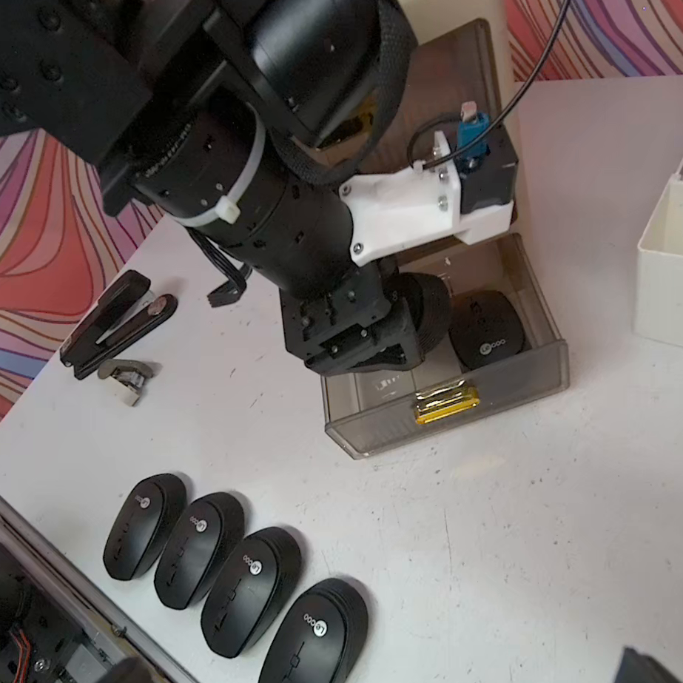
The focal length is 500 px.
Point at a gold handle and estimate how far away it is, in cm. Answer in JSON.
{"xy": [440, 403], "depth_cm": 39.4}
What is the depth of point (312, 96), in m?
0.203
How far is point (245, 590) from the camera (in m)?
0.395
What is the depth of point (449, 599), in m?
0.365
